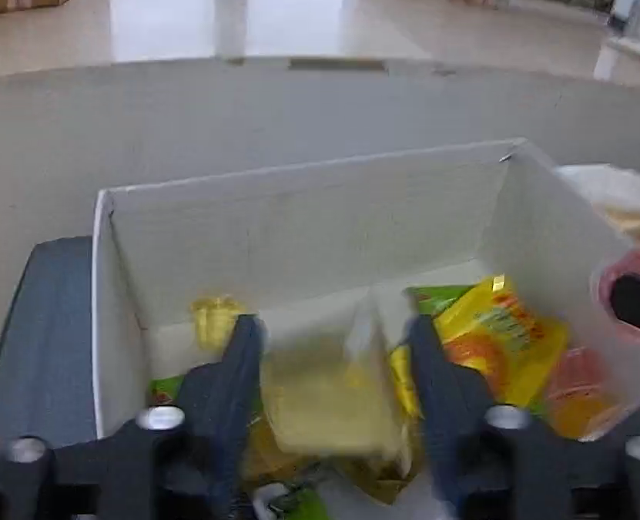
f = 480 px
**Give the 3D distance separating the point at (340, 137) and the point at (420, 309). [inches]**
About 7.4 inches apart.

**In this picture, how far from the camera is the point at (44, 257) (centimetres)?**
It's about 36.3 centimetres away.

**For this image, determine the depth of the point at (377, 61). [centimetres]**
The point at (377, 61) sits about 39.6 centimetres away.

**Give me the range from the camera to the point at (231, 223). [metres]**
Looks like 0.279 metres.

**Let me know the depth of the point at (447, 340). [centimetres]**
Estimated at 28.9 centimetres.

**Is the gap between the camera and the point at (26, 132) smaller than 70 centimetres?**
Yes.

